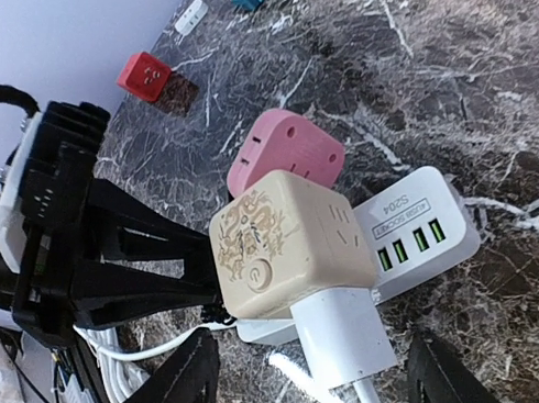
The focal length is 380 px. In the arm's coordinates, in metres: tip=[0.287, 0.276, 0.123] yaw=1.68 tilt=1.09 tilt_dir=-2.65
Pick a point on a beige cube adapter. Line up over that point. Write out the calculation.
Beige cube adapter: at (287, 243)
Where the gripper would land: (445, 343)
Offset right in the image ≈ -0.034 m
Offset up in the image ≈ 0.043 m
Image right, in the arm's axes = (cos(yaw), sin(yaw)) = (cos(1.68), sin(1.68)) = (-0.109, 0.994)
Image up, in the arm's axes = (-sin(yaw), cos(yaw)) = (-0.994, -0.109)
Move = offset right * image right + offset up * image up = -0.034 * (-0.109, 0.994) + 0.043 * (-0.994, -0.109) = (-0.039, -0.038) m
New position = tip + move = (0.287, 0.276) + (-0.039, -0.038) = (0.248, 0.238) m
Length of the move = sqrt((-0.039)^2 + (-0.038)^2) = 0.054 m
Lined up already (within 0.02 m)? 0.054 >= 0.02, so no
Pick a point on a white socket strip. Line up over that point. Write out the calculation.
White socket strip: at (419, 232)
Where the gripper would land: (445, 343)
Offset right in the image ≈ 0.001 m
Offset up in the image ≈ 0.056 m
Image right, in the arm's axes = (cos(yaw), sin(yaw)) = (cos(1.68), sin(1.68)) = (-0.109, 0.994)
Image up, in the arm's axes = (-sin(yaw), cos(yaw)) = (-0.994, -0.109)
Move = offset right * image right + offset up * image up = 0.001 * (-0.109, 0.994) + 0.056 * (-0.994, -0.109) = (-0.056, -0.005) m
New position = tip + move = (0.287, 0.276) + (-0.056, -0.005) = (0.231, 0.271) m
Length of the move = sqrt((-0.056)^2 + (-0.005)^2) = 0.056 m
Lined up already (within 0.02 m)? 0.056 >= 0.02, so no
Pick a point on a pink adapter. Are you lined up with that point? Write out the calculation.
Pink adapter: at (283, 142)
Where the gripper would land: (445, 343)
Offset right in the image ≈ -0.051 m
Offset up in the image ≈ 0.105 m
Image right, in the arm's axes = (cos(yaw), sin(yaw)) = (cos(1.68), sin(1.68)) = (-0.109, 0.994)
Image up, in the arm's axes = (-sin(yaw), cos(yaw)) = (-0.994, -0.109)
Move = offset right * image right + offset up * image up = -0.051 * (-0.109, 0.994) + 0.105 * (-0.994, -0.109) = (-0.099, -0.062) m
New position = tip + move = (0.287, 0.276) + (-0.099, -0.062) = (0.188, 0.214) m
Length of the move = sqrt((-0.099)^2 + (-0.062)^2) = 0.117 m
Lined up (within 0.02 m)? 0.117 >= 0.02, so no
